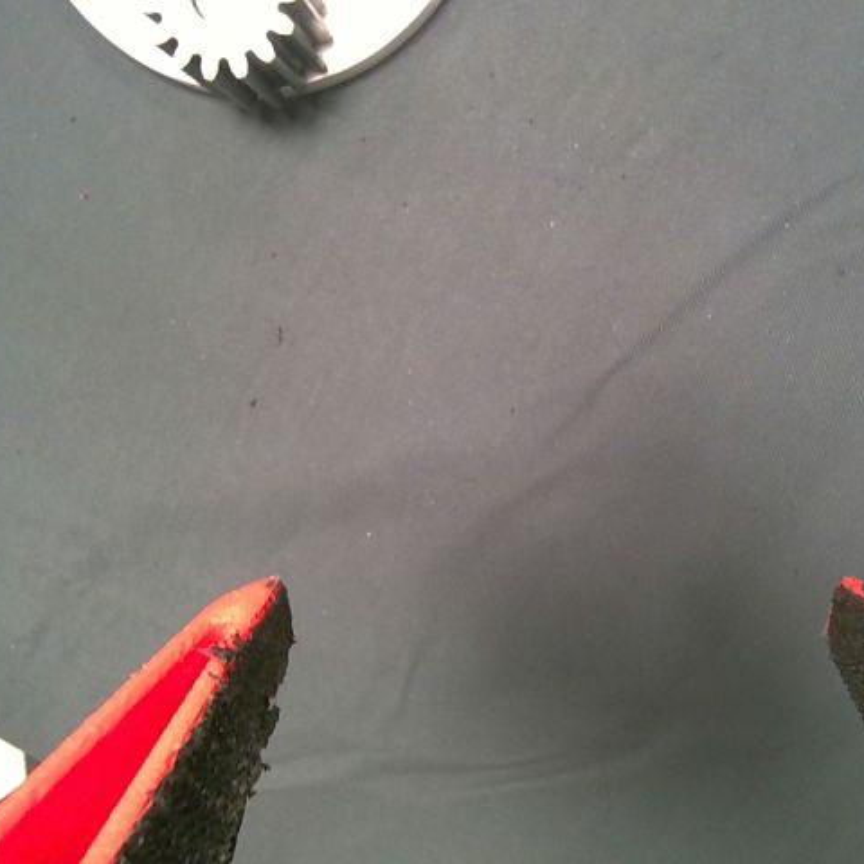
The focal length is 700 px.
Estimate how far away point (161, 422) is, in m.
0.221
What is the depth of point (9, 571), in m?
0.230
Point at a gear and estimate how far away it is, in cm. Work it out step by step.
Location: (252, 53)
Endpoints: (170, 54), (321, 54)
Size in pixels = 321 − 170 = 151 px
Real size ≈ 3.9 cm
Depth = focal length × real size / size in pixels = 700 × 3.9 / 151 = 18.1 cm
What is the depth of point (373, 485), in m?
0.219
